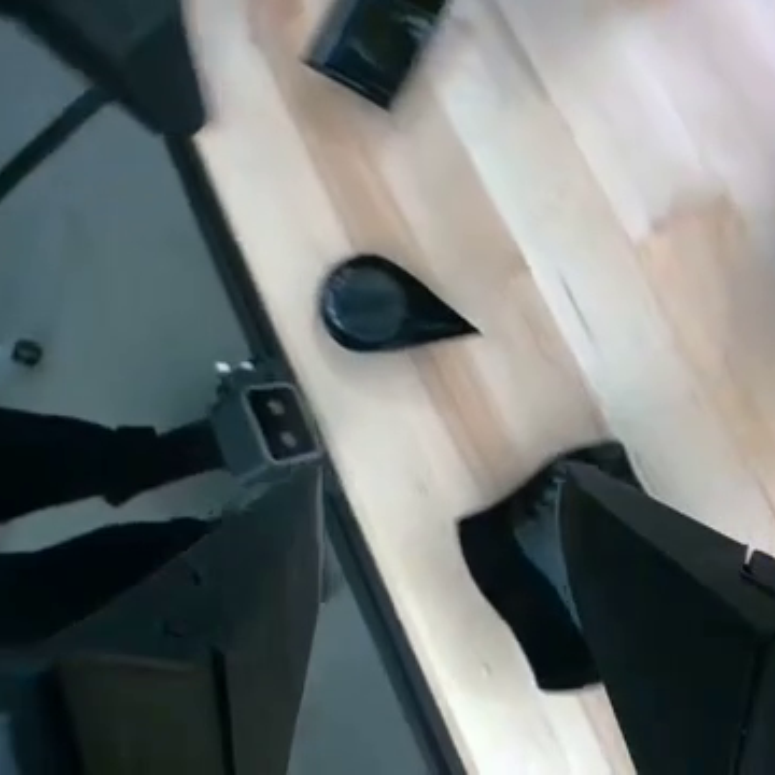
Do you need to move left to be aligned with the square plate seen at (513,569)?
Nope
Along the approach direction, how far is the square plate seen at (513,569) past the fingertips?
I'd say 16.9 cm.
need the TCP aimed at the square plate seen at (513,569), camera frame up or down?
Go down to aim at the square plate seen at (513,569).
